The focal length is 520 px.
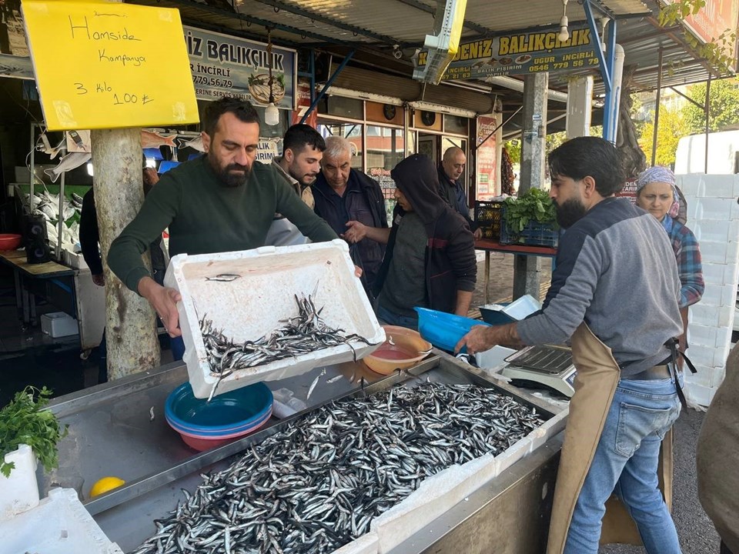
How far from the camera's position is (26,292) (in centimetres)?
696

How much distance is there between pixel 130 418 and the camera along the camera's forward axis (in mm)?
2289

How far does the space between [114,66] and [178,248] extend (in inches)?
35.6

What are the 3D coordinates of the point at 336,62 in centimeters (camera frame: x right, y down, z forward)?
(-56, -357, 867)

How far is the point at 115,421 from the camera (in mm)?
2250

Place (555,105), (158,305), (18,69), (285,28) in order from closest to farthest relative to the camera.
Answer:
1. (158,305)
2. (18,69)
3. (285,28)
4. (555,105)

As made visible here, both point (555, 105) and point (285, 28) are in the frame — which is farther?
point (555, 105)

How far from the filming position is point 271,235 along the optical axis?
3.06 meters

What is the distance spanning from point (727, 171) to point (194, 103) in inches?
629

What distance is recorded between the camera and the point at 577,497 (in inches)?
88.1

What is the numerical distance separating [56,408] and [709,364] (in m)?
5.49

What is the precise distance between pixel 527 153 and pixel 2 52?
6.28 m

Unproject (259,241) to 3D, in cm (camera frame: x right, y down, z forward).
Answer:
(-61, -19, 289)

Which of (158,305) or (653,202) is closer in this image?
(158,305)

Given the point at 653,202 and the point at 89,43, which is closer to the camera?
the point at 89,43

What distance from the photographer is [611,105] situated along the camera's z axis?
19.6ft

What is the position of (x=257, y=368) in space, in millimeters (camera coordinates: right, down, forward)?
(-403, 331, 1874)

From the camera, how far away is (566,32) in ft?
17.0

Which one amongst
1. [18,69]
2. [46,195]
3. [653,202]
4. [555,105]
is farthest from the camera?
[555,105]

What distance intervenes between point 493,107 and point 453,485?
41.6 ft

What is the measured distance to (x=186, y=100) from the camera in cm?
236

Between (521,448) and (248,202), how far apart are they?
71.5 inches

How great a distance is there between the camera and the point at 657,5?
511 cm
